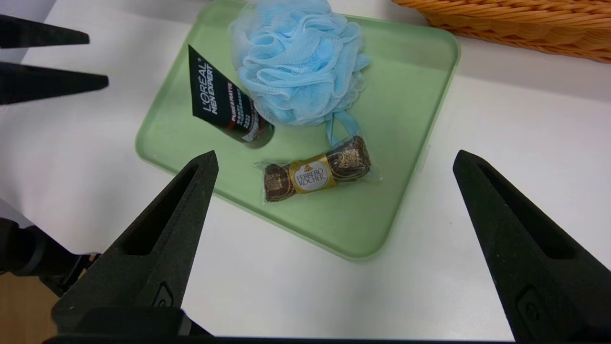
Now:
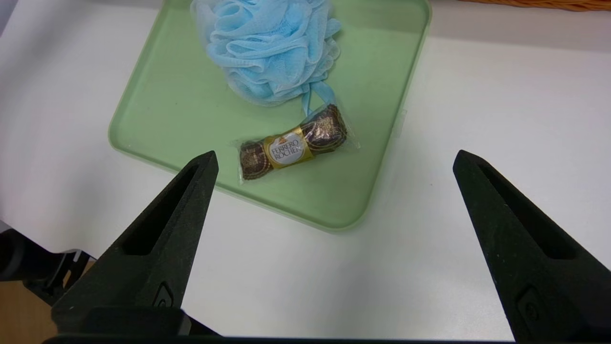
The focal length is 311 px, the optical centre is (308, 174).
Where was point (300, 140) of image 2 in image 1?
[325, 169]
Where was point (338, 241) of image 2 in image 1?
[356, 270]
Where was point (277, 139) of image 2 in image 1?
[302, 167]
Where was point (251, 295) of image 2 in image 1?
[267, 316]
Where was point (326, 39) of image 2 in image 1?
[354, 72]
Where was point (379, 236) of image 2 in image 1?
[397, 269]
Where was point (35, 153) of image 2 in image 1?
[62, 155]
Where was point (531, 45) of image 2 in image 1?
[558, 92]
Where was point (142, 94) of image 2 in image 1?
[169, 107]
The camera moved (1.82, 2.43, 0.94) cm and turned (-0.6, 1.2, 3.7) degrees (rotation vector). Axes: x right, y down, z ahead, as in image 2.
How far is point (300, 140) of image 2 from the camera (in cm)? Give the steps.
In image 1: (325, 169)
Lens distortion: small
Without the rotation = (325, 169) rotated by (0.6, -1.2, -3.7) degrees = (318, 165)
Shift in y = 165 - 140 = 25 px
Pixels from centre = 165 - 174 = -9 px
Depth = (focal length * move down - pixels from centre * move ahead) / shift = (311 * 2.43 - (-9) * 0.94) / 25 = (755.73 - (-8.46)) / 25 = 764.19 / 25 = 30.6 cm
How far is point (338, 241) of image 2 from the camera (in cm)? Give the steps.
In image 1: (356, 270)
Lens distortion: small
Without the rotation = (356, 270) rotated by (0.6, -1.2, -3.7) degrees = (355, 263)
Shift in y = 263 - 241 = 22 px
Pixels from centre = 263 - 174 = 89 px
Depth = (focal length * move down - pixels from centre * move ahead) / shift = (311 * 2.43 - 89 * 0.94) / 22 = (755.73 - 83.66) / 22 = 672.07 / 22 = 30.5 cm
